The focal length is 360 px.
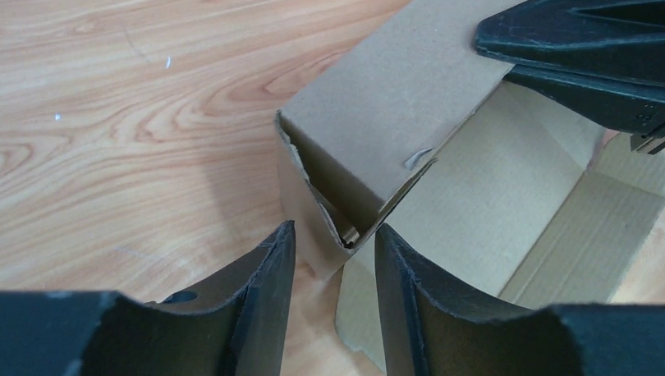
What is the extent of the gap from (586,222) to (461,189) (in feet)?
0.331

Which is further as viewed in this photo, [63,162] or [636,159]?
[636,159]

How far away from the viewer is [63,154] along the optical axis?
18.5 cm

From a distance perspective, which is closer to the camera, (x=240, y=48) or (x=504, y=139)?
(x=240, y=48)

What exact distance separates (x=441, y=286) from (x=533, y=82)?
9.8 centimetres

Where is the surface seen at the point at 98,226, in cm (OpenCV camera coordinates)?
(-12.0, 2.0, 18.2)

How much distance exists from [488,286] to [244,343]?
19.6 cm

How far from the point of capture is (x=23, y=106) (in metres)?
0.186

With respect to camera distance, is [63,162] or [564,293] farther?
[564,293]

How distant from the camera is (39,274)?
0.172 metres

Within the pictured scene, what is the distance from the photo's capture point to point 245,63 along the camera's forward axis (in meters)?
0.218

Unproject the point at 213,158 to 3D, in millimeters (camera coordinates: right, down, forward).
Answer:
(-67, -17, 202)

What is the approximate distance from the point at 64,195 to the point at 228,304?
166 mm

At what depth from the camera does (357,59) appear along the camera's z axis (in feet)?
0.426

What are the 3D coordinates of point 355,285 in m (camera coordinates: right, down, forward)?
(0.013, 0.056, 0.203)

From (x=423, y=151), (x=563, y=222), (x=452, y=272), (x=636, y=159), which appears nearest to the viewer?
(x=423, y=151)

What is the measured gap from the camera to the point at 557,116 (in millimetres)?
263

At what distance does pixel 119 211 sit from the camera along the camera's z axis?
185 millimetres

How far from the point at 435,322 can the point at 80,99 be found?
8.52 inches

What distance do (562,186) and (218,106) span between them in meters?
0.241

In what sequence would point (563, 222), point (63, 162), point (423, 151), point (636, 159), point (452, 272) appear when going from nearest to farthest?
point (423, 151) → point (63, 162) → point (452, 272) → point (563, 222) → point (636, 159)

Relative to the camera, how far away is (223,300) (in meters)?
0.071

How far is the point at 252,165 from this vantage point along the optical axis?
0.206 meters
